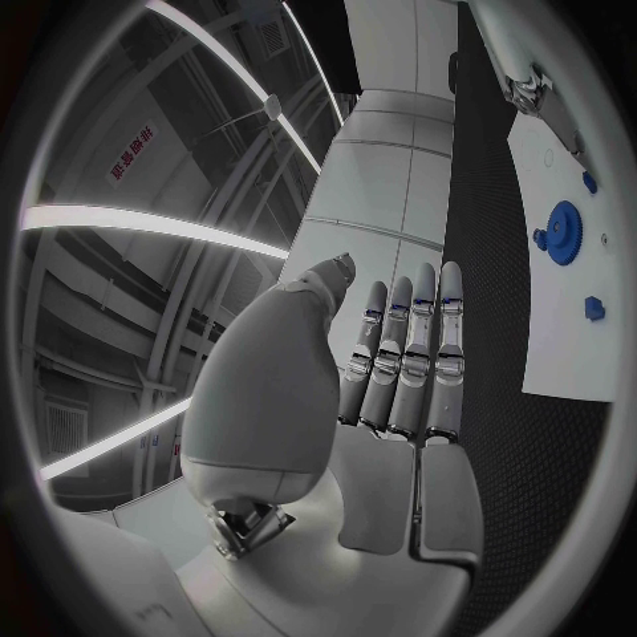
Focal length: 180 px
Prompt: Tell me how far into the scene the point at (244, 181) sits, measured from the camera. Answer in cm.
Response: 189.5

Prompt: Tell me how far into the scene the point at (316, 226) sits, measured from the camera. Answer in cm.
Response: 135.5

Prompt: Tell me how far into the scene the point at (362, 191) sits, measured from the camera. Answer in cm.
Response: 127.9

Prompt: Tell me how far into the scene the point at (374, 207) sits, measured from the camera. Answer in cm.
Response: 122.1

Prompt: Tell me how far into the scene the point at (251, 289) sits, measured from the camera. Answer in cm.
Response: 278.3

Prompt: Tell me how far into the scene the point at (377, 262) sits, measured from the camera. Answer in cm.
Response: 114.1

